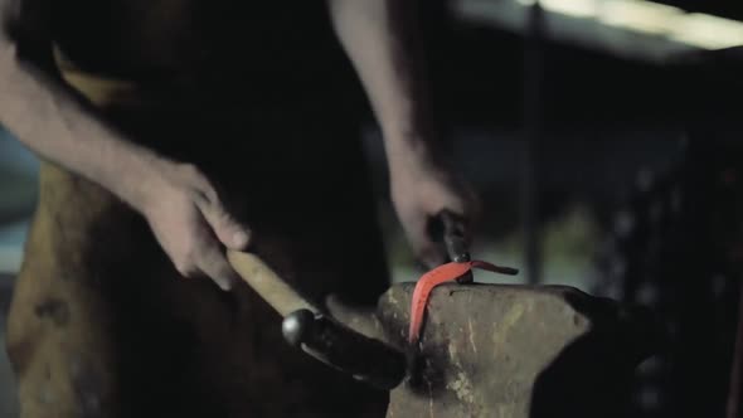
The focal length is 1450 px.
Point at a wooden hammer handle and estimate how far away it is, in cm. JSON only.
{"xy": [268, 283], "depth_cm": 145.4}
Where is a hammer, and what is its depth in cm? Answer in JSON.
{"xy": [321, 329], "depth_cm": 131.3}
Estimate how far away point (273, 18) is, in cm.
173.9
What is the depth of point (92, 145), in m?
1.53
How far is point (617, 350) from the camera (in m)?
1.31
